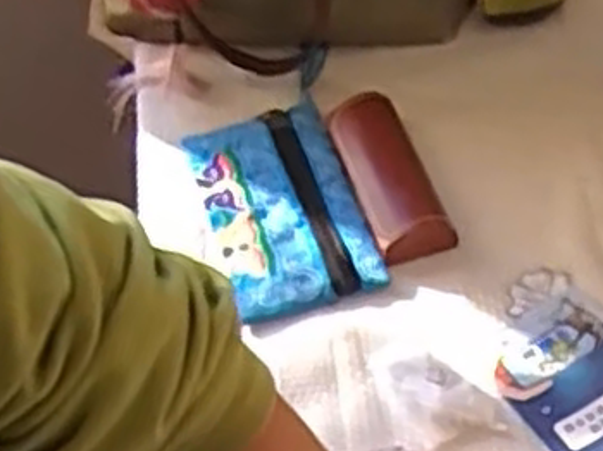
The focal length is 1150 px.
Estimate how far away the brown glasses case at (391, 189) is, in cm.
89.9
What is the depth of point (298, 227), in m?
0.890
